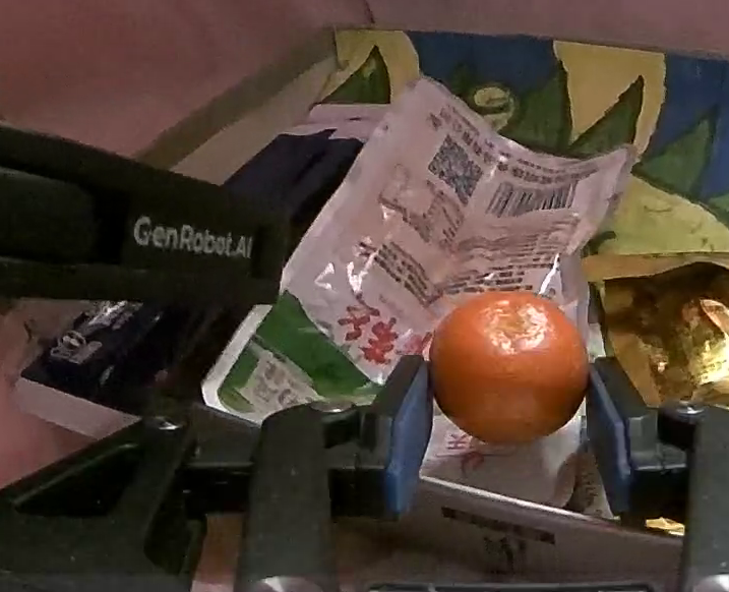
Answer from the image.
depth separation the small orange fruit at (507, 364) to the spot at pixel (431, 68)	23 centimetres.
nearer the camera, the spot at pixel (64, 119) or the spot at pixel (123, 382)	The spot at pixel (123, 382).
the spot at pixel (265, 0) observed depth	38 centimetres.
nearer to lens (the crumpled gold wrapper at (714, 337) / the spot at pixel (266, 81))	The crumpled gold wrapper at (714, 337).
farther target (the spot at pixel (298, 464), the spot at pixel (723, 403))	The spot at pixel (723, 403).
